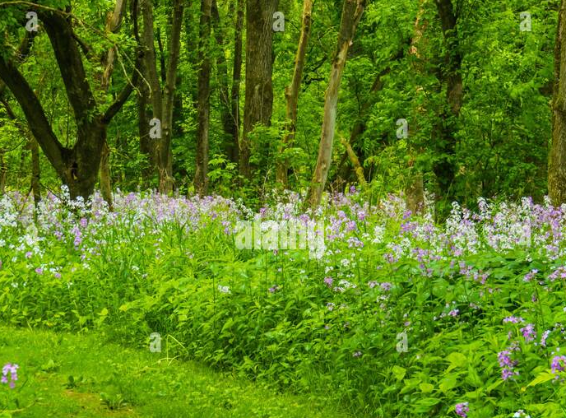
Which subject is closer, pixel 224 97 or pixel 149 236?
pixel 149 236

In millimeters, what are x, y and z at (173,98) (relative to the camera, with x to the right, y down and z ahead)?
(-2963, -2970, 24896)

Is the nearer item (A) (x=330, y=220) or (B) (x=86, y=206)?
(A) (x=330, y=220)

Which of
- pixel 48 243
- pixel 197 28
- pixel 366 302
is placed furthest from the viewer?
pixel 197 28

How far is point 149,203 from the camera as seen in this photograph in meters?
15.2

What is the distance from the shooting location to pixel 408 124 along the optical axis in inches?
637

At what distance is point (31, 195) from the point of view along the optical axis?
17.5m

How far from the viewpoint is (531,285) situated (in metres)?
7.02

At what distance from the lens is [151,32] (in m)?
23.2

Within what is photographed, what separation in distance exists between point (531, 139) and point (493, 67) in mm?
1722

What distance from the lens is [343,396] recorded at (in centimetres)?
787

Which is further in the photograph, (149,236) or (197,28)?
(197,28)

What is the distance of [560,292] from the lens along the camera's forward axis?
21.9 feet

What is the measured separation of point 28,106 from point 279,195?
14.6 feet

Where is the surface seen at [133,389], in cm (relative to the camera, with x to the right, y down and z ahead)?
(-138, 166, 831)

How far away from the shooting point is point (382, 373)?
7649mm

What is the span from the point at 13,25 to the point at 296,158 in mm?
6409

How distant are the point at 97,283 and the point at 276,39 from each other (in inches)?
754

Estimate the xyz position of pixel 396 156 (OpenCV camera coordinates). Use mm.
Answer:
(2507, -1140, 20239)

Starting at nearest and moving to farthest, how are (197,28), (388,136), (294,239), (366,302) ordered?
(366,302), (294,239), (388,136), (197,28)

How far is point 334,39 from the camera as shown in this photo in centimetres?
3017

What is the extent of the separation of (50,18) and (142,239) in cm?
383

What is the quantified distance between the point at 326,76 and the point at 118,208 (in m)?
20.5
